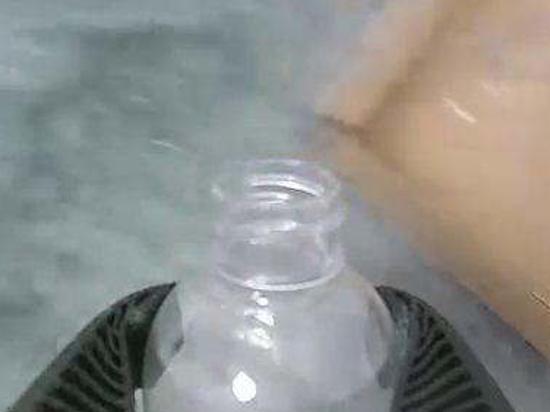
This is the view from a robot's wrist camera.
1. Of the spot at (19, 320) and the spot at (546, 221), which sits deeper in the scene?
Farther: the spot at (546, 221)
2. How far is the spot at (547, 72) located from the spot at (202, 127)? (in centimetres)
Approximately 13.4 centimeters.
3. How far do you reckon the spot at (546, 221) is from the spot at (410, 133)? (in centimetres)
The distance is about 6.3 centimeters.
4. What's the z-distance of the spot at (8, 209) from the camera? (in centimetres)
I'd say 21.8 centimeters.
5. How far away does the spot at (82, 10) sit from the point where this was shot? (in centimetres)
The camera is 22.8 centimeters from the spot at (82, 10).
